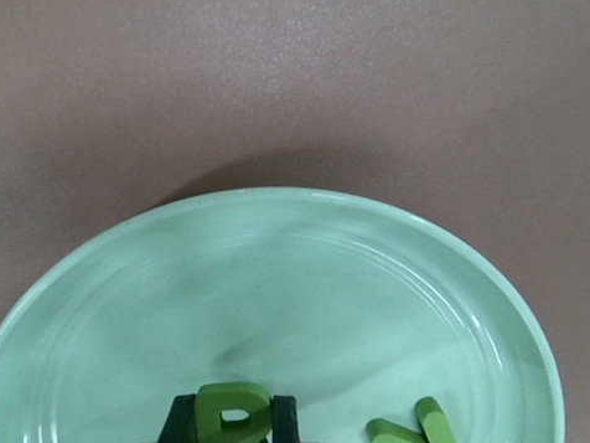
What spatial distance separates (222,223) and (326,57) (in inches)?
2.37

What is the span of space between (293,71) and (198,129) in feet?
0.112

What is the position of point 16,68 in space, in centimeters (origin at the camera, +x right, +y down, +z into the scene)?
(-8.4, -4.6, 14.1)

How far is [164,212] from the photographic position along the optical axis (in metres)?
0.129

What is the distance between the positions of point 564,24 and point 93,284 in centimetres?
16.8

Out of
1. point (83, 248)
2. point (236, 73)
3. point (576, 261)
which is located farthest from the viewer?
point (576, 261)

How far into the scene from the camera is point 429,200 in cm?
16.5

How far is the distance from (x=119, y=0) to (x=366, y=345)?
0.137 m

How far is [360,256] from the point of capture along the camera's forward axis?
0.160 metres

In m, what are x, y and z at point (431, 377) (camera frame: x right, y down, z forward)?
(0.050, 0.058, 0.176)

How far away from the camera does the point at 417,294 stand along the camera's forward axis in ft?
0.544

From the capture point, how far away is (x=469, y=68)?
0.157 m

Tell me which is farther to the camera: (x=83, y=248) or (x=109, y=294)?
(x=109, y=294)

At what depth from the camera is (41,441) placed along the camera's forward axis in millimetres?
159

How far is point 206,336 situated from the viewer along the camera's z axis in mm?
164

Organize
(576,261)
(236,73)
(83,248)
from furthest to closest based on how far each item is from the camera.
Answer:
(576,261) > (236,73) > (83,248)

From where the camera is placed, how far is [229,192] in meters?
0.130

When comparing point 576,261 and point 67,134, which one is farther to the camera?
point 576,261

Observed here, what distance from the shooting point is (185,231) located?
0.144 metres

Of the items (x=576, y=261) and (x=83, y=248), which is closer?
(x=83, y=248)

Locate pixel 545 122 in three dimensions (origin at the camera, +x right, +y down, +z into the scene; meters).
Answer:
(0.082, -0.032, 0.164)

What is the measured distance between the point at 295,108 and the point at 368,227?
0.044 metres

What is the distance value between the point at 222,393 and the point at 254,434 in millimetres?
16
